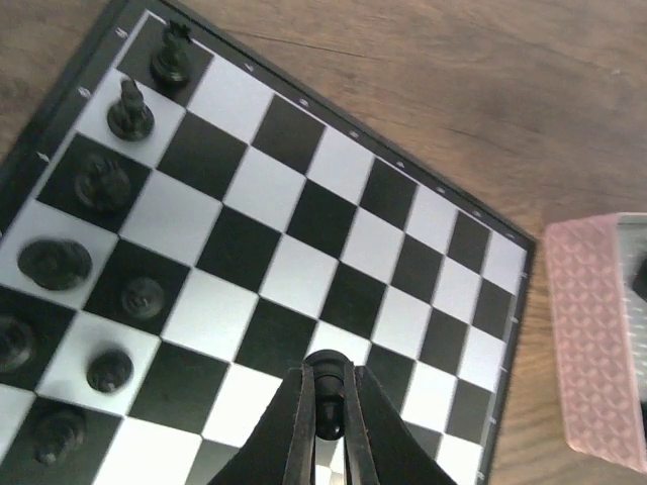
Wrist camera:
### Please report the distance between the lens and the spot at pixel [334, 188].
8.1 in

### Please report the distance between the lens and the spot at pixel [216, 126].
7.1 in

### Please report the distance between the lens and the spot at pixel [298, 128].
7.9 in

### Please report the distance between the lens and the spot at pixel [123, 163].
6.4 in

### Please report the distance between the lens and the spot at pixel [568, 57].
13.6 in

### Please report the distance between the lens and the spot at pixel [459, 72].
11.1 in

